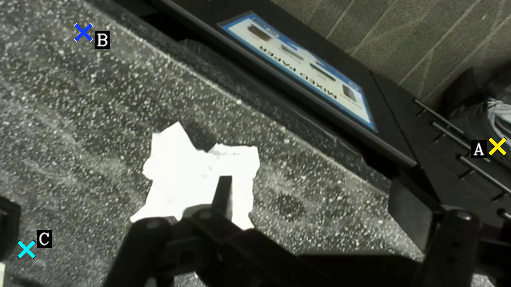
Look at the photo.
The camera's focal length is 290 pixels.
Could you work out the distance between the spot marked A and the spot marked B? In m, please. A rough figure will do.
The distance is about 1.06 meters.

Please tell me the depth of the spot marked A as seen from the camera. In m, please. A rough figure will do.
The depth is 0.86 meters.

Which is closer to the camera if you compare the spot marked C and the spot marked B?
The spot marked B is nearer.

